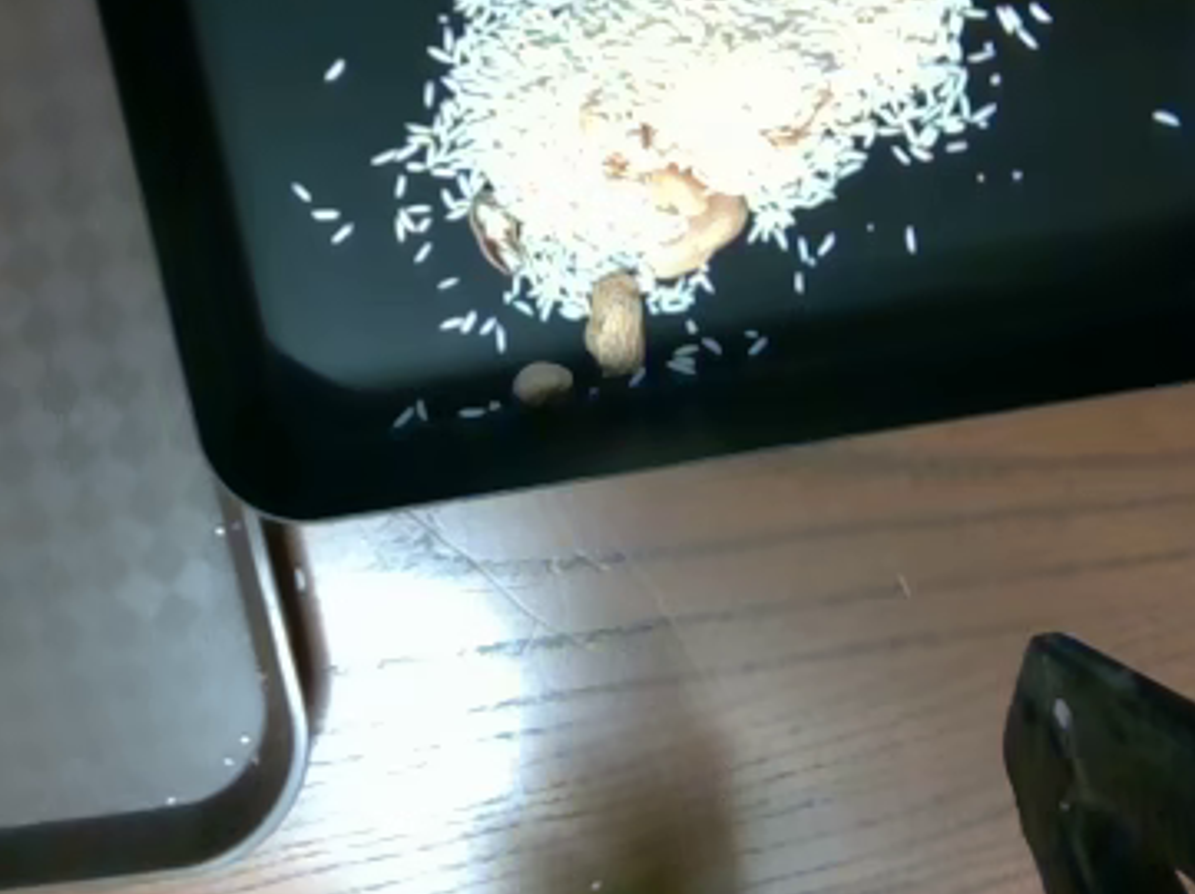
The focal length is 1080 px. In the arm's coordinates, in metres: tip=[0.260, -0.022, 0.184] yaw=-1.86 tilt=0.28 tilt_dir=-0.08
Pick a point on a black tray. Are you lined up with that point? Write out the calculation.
Black tray: pixel (1147, 253)
Where the gripper would land: (504, 365)
Error right in the image ≈ 0.162 m
Error up in the image ≈ 0.033 m
Image right, in the arm's axes = (cos(yaw), sin(yaw)) = (cos(-1.86), sin(-1.86)) = (-0.285, -0.958)
Image up, in the arm's axes = (-sin(yaw), cos(yaw)) = (0.958, -0.285)
Move = error right · image right + error up · image up = 0.162 · (-0.285, -0.958) + 0.033 · (0.958, -0.285) = (-0.015, -0.165) m
New position = tip + move = (0.260, -0.022) + (-0.015, -0.165) = (0.245, -0.187) m
Length of the move = √((-0.015)² + (-0.165)²) = 0.166 m
Lined up (within 0.02 m)? 0.166 ≥ 0.02, so no
